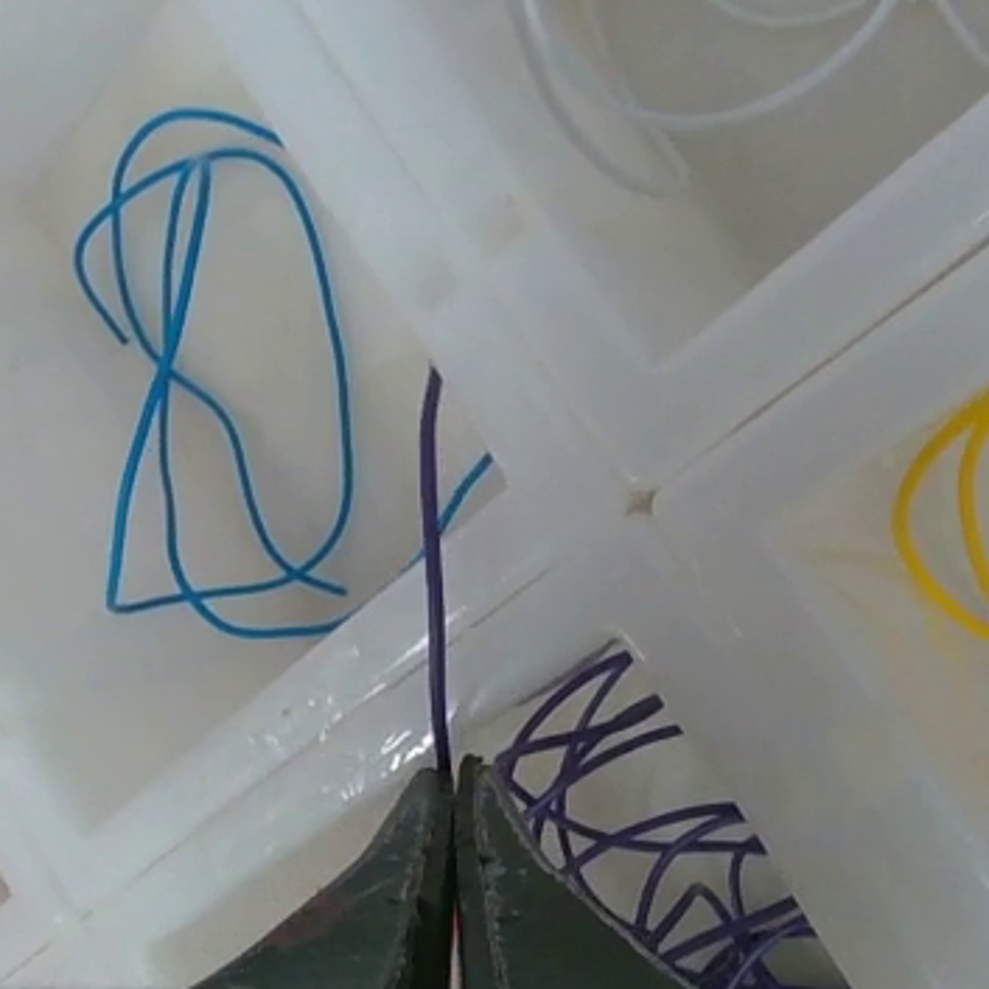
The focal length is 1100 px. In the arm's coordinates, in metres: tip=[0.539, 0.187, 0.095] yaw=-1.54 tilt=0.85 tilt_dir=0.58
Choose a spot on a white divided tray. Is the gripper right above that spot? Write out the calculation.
White divided tray: at (897, 732)
Going straight down, the gripper lands at: (457, 785)
Error right in the image ≈ 0.057 m
Error up in the image ≈ 0.016 m
Image right, in the arm's axes = (cos(yaw), sin(yaw)) = (cos(-1.54), sin(-1.54)) = (0.031, -1.000)
Image up, in the arm's axes = (-sin(yaw), cos(yaw)) = (1.000, 0.031)
Move = error right * image right + error up * image up = 0.057 * (0.031, -1.000) + 0.016 * (1.000, 0.031) = (0.018, -0.057) m
Goal = tip + move = (0.539, 0.187) + (0.018, -0.057) = (0.557, 0.130) m
Length of the move = sqrt(0.018^2 + (-0.057)^2) = 0.060 m
Lined up (within 0.02 m)? 0.060 >= 0.02, so no
